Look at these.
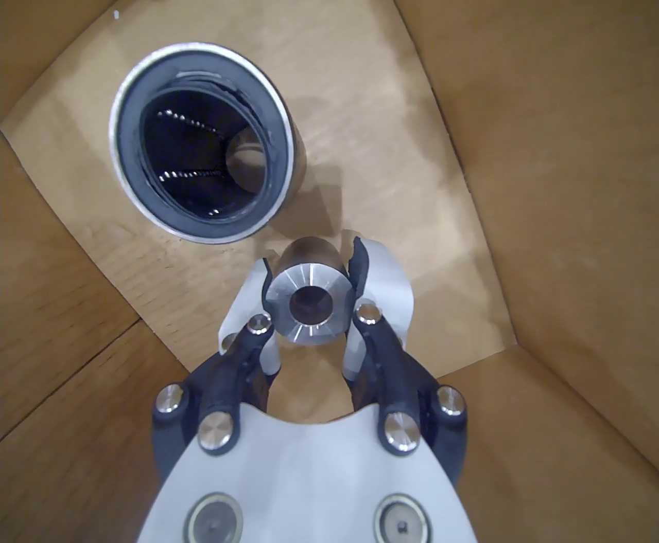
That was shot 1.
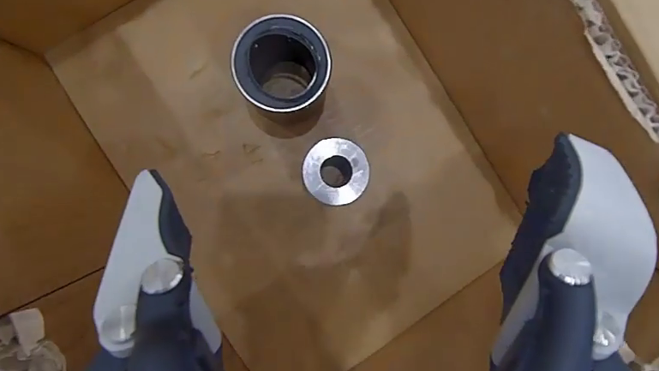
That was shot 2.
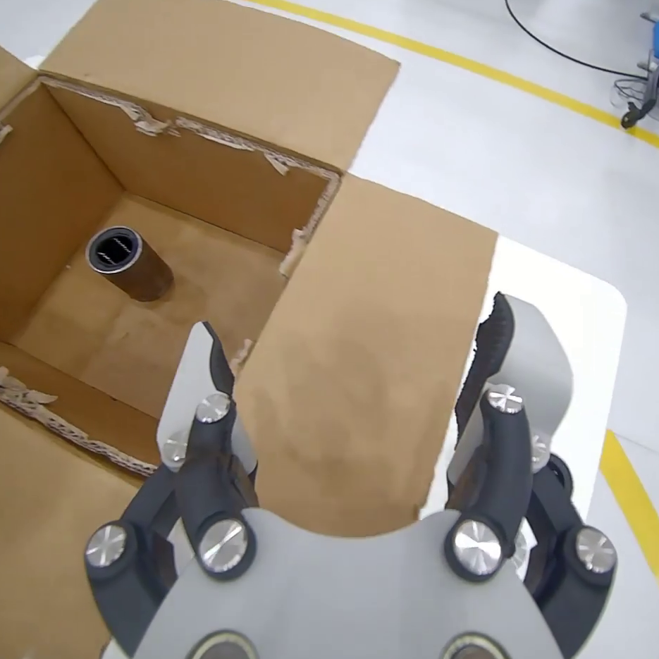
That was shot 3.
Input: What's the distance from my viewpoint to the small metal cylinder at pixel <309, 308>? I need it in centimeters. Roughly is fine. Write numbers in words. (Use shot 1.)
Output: Ten centimetres.
